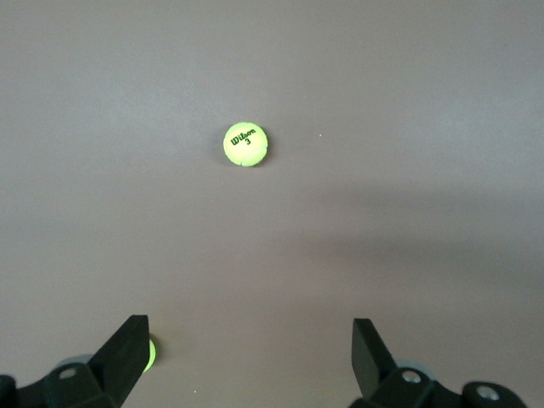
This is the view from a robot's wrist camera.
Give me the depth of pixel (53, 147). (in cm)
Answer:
58.8
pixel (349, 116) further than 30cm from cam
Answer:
Yes
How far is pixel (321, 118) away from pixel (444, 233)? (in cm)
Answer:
29.1
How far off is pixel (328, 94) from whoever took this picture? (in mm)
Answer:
564
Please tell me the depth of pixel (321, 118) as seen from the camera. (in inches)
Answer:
22.4
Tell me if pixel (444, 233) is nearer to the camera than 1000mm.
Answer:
Yes
